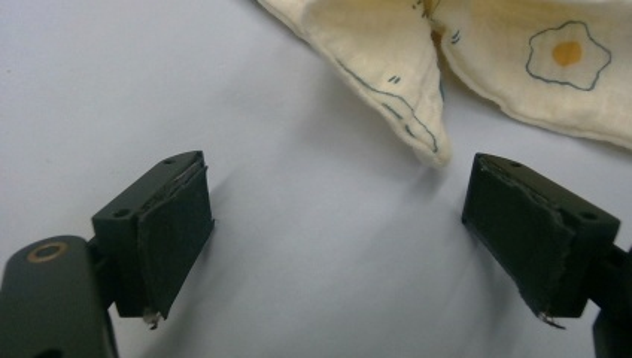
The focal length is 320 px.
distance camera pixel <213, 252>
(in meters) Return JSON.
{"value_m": 0.098}
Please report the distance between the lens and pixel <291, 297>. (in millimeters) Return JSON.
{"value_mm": 92}
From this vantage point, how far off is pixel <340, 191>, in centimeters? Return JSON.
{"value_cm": 10.7}
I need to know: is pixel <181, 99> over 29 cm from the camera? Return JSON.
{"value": false}
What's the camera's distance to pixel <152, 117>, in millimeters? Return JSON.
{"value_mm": 118}
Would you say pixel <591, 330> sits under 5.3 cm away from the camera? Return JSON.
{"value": false}
